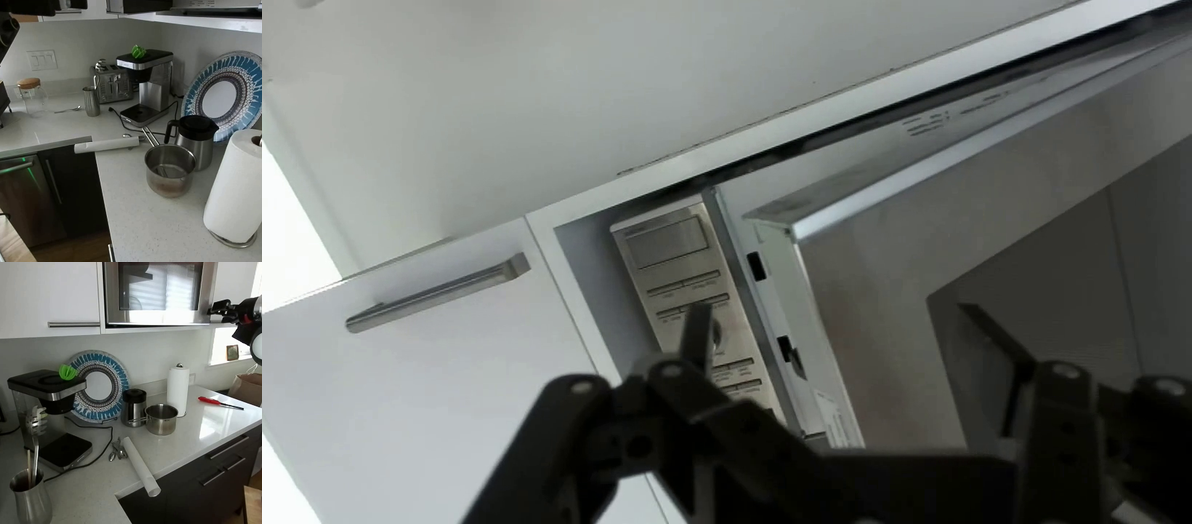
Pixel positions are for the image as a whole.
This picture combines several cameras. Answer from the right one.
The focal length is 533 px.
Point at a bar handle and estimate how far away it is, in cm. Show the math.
Position in the image: (437, 291)
Edge pixels: (345, 327), (528, 262)
Size in pixels = sqrt((528 - 345)**2 + (327 - 262)**2) = 194 px
Real size ~ 17.4 cm
Depth = focal length * real size / size in pixels = 533 * 17.4 / 194 = 47.8 cm
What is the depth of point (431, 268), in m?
0.481
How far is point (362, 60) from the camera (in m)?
0.826
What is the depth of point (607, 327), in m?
0.476
